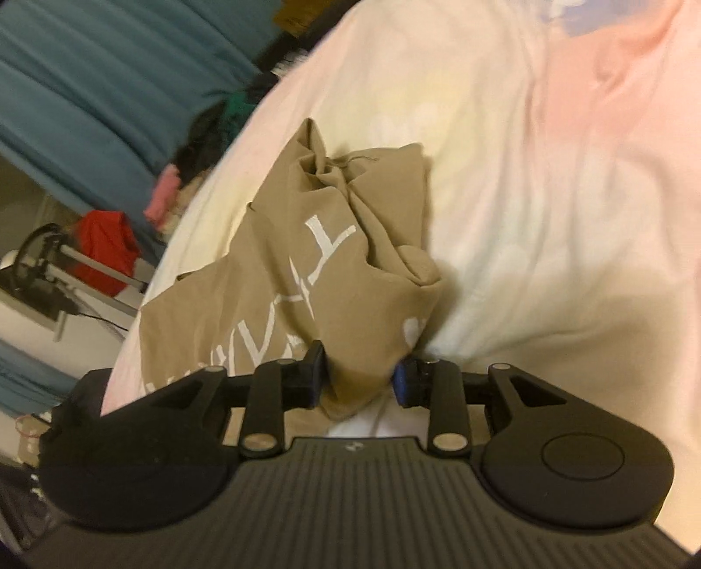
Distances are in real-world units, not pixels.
Please compute the straight-line distance between the point at x=220, y=77 and the point at x=590, y=395. -> 1.57 m.
From this vantage point, how far off is the point at x=380, y=17? -> 0.32 m.
In this image, is the point at x=125, y=205 over 0.5 m away from the camera? -> Yes.
For the point at x=589, y=106 and the point at x=408, y=20, which is farther from the camera? -> The point at x=408, y=20.
Give me the range from the camera to the point at x=220, y=77. -> 1.16 m.
I'm trying to figure out if the point at x=590, y=395 or the point at x=564, y=285 is closer to the camera. Which? -> The point at x=590, y=395.
How far is the point at x=589, y=106 to the point at x=408, y=20? -> 0.25 m.
